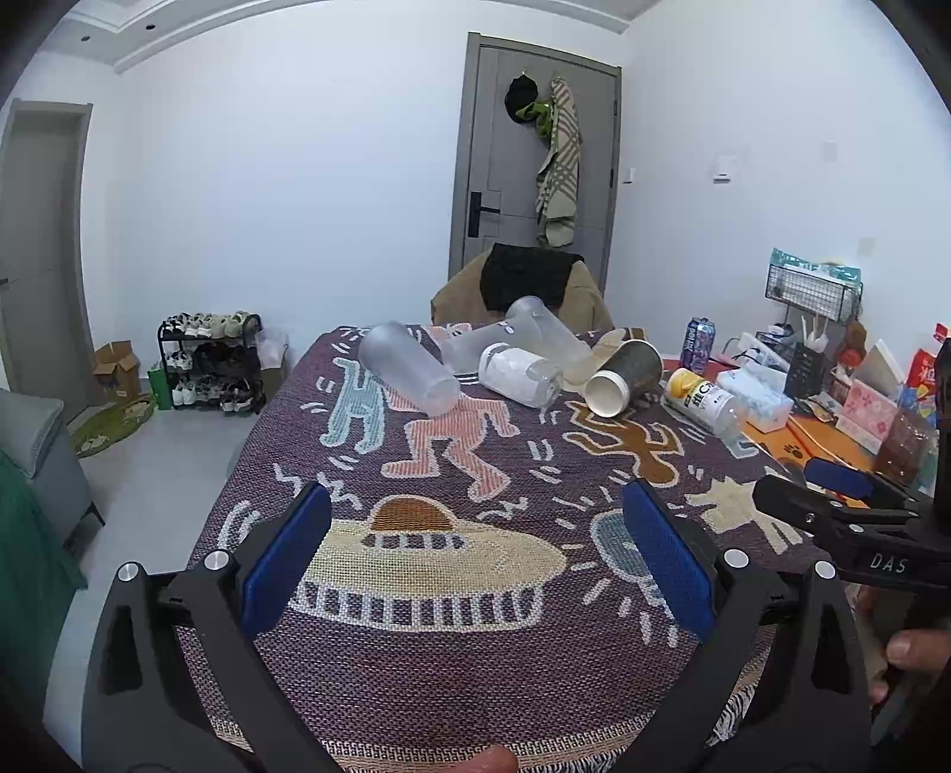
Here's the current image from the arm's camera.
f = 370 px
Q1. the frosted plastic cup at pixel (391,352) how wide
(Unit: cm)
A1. It's about 6.7 centimetres across.

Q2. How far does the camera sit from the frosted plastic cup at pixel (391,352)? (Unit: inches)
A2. 18.8 inches, roughly.

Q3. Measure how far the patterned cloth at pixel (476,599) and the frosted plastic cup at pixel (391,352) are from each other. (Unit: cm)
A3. I'd say 33.8 centimetres.

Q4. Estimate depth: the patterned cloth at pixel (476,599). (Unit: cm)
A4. I'd say 22.4 centimetres.

